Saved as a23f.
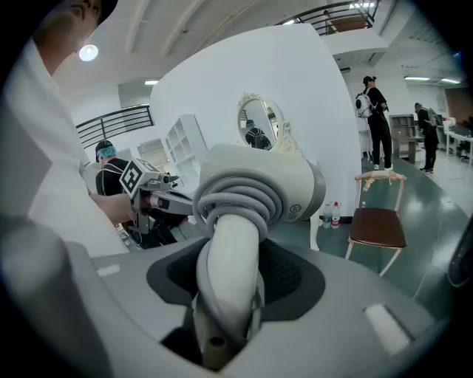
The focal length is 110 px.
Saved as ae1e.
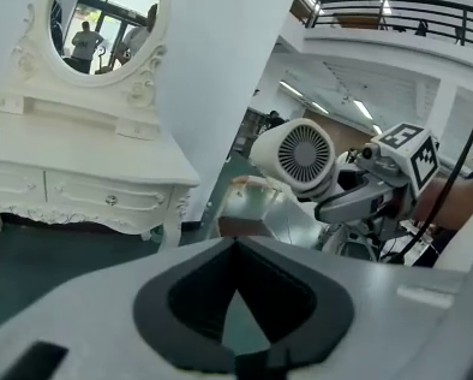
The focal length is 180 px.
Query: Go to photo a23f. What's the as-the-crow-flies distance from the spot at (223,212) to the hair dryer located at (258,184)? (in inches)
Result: 1.4 in or so.
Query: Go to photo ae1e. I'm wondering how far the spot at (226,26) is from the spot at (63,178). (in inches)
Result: About 38.3 in.
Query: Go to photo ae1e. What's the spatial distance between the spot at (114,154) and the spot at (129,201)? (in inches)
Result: My estimate is 6.7 in.
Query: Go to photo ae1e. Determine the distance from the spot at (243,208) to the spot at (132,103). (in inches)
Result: Roughly 34.0 in.
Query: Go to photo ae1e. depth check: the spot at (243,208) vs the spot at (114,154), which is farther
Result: My answer is the spot at (243,208).
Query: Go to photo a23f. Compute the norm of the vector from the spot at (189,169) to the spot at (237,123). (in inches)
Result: It comes to 55.9 in.
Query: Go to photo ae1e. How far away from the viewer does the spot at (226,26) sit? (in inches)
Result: 27.0 in from the camera.
